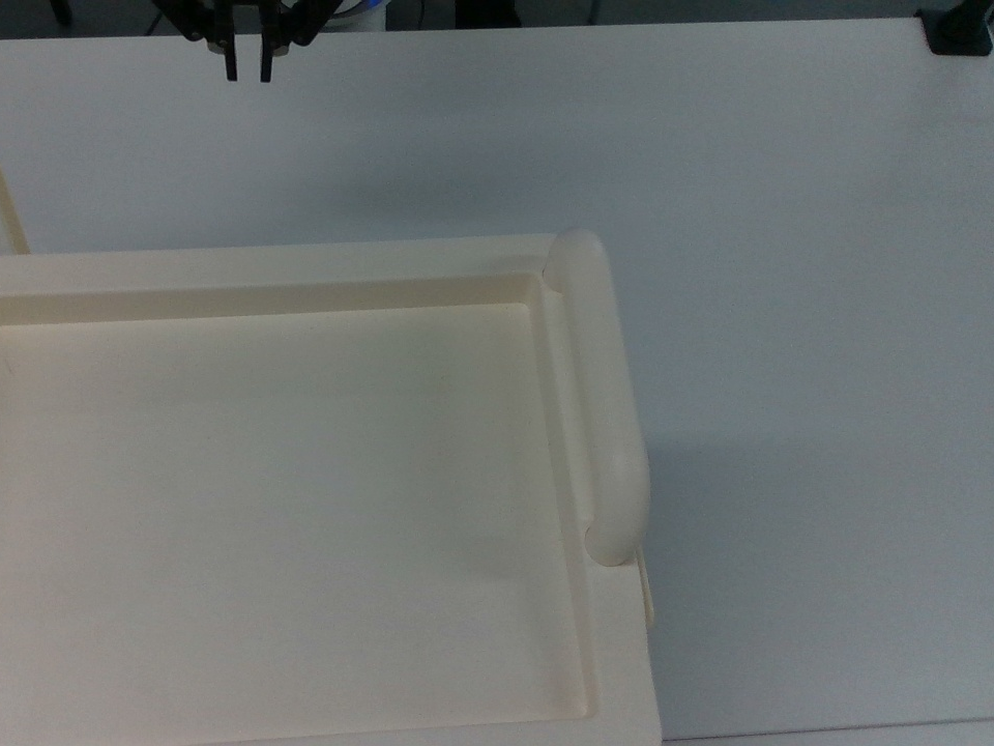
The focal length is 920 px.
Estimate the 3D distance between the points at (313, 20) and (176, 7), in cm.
9.0
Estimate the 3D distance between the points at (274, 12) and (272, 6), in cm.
0.6
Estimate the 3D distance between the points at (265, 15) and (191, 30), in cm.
5.6
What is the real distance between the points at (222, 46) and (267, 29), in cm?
3.6
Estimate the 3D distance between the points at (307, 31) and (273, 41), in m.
0.025
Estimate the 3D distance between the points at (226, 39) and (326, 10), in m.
0.075
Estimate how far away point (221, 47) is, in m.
0.653
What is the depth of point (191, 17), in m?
0.620
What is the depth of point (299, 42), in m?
0.643
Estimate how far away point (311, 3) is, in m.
0.620
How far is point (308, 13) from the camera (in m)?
0.622
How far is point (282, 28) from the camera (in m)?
0.641
